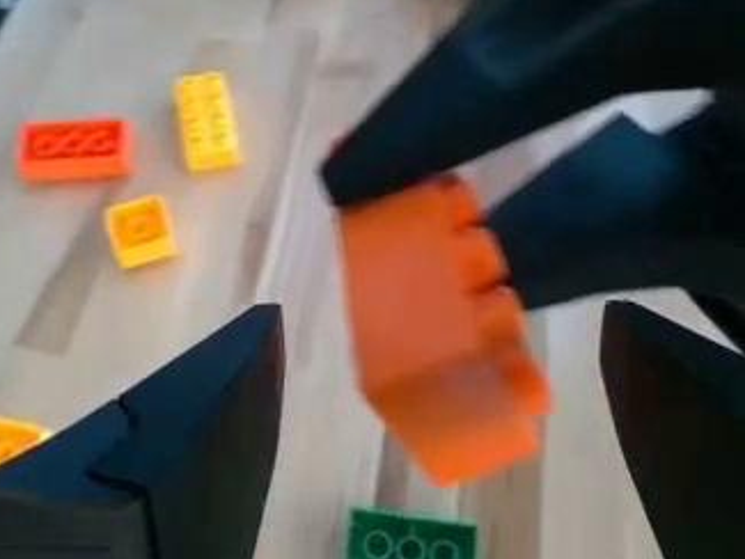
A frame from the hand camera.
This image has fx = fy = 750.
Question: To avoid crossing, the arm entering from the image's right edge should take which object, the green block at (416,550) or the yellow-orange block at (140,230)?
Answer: the green block

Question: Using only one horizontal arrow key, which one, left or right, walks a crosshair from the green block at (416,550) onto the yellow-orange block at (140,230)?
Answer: left

